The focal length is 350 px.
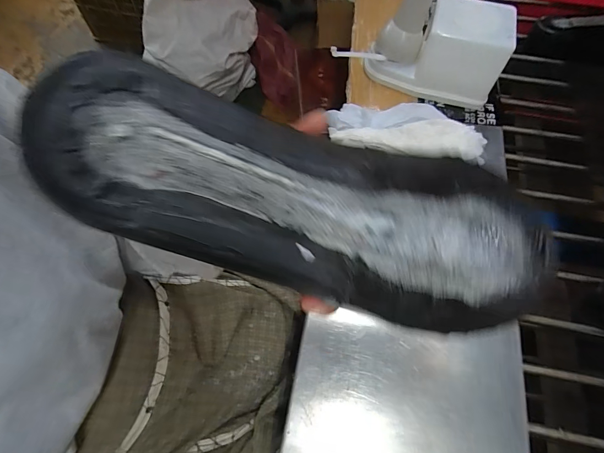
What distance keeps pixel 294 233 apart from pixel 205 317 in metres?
0.372

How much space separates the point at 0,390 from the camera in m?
0.222

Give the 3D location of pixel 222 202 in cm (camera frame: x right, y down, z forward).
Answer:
(-3.1, -0.9, 13.6)

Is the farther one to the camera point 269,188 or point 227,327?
point 227,327

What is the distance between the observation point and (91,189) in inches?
4.66

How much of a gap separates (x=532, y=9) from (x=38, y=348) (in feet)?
3.432

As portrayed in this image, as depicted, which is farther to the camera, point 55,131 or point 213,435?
point 213,435

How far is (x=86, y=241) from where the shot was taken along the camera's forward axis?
285mm

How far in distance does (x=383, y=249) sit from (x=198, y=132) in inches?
3.63

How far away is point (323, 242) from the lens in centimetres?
14.8

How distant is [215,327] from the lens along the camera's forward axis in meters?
0.468

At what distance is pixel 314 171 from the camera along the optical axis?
15.1 centimetres

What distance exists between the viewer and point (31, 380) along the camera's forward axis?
24.0 cm

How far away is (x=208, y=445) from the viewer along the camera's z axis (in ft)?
1.362

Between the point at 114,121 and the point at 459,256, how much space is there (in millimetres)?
161

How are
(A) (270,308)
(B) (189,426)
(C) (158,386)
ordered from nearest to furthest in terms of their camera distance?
(C) (158,386), (B) (189,426), (A) (270,308)

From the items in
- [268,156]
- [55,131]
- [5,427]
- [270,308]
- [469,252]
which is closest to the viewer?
[55,131]

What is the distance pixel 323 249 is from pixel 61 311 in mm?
218

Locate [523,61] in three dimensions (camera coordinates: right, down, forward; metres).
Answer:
(0.434, -0.323, 0.680)

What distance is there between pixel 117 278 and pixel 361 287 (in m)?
0.275

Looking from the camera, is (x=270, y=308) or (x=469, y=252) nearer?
(x=469, y=252)

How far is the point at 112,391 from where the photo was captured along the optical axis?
346 mm

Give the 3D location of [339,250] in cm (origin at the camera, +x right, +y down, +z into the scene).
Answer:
(1.6, 1.0, 14.9)
